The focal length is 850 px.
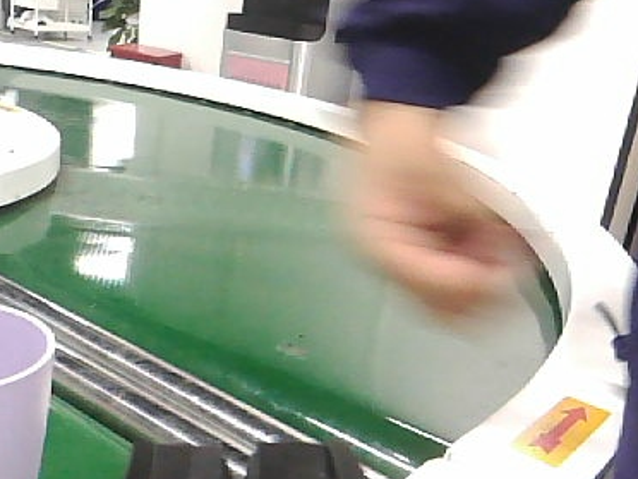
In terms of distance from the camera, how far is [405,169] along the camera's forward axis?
421 millimetres

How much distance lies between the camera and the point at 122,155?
1028mm

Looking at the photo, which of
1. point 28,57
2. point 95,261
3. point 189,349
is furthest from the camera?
point 28,57

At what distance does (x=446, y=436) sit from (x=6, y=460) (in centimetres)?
27.3

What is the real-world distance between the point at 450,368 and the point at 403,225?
18.3 cm

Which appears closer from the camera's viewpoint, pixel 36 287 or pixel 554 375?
pixel 554 375

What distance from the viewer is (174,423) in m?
0.456

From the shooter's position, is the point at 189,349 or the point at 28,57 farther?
the point at 28,57

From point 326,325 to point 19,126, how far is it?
1.641ft

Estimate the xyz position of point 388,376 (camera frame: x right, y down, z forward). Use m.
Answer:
(0.044, 0.088, 0.546)

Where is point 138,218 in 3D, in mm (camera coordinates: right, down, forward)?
(-171, -20, 791)

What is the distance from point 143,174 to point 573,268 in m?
0.488

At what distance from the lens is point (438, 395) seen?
1.740 ft

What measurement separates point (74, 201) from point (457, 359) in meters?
0.424

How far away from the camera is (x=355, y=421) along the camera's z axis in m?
0.487

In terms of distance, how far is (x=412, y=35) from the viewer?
0.451 m

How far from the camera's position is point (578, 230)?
0.800 metres

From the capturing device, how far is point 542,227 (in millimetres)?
818

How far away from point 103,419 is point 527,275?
44.1 cm

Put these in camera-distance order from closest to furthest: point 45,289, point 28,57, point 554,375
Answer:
1. point 554,375
2. point 45,289
3. point 28,57

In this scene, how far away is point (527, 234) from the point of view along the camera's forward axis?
859mm

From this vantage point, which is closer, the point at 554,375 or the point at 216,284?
the point at 554,375

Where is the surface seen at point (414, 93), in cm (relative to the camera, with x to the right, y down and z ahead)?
(4.8, -7.5, 44.7)
